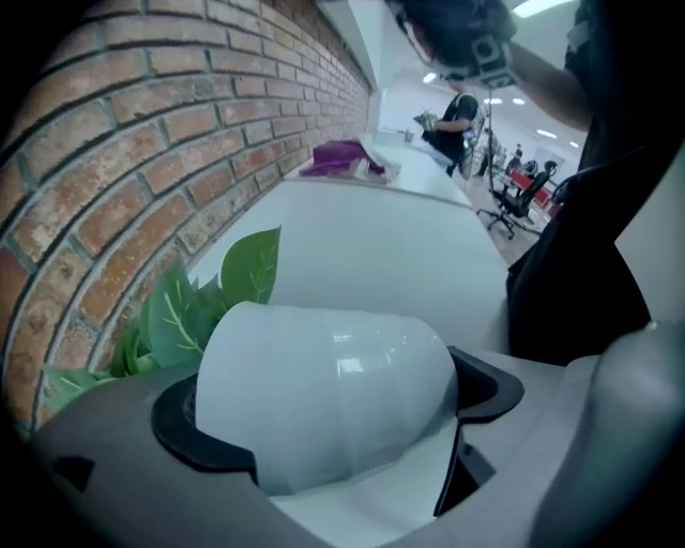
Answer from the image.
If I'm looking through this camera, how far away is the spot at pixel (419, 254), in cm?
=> 28.2cm
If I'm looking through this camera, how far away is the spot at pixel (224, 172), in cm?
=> 26.6cm
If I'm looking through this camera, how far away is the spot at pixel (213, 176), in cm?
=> 24.4cm
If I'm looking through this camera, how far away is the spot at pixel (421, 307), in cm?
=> 21.7cm
